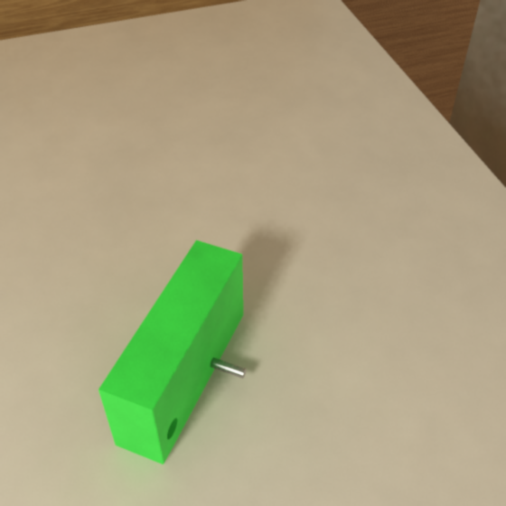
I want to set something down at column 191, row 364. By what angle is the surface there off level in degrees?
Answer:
90
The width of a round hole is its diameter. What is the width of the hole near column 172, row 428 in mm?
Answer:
13
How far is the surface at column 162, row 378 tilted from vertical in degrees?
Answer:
90
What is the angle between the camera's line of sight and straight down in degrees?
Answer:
43
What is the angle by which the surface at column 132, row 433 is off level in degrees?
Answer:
90
